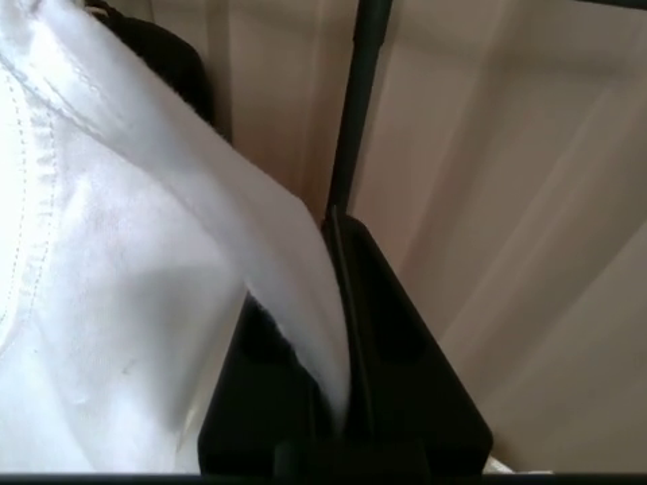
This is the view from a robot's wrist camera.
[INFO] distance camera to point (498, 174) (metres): 0.636
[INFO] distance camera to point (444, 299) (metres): 0.847
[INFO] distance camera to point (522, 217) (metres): 0.674
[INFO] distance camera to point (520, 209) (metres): 0.664
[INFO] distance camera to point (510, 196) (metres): 0.654
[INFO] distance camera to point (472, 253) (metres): 0.751
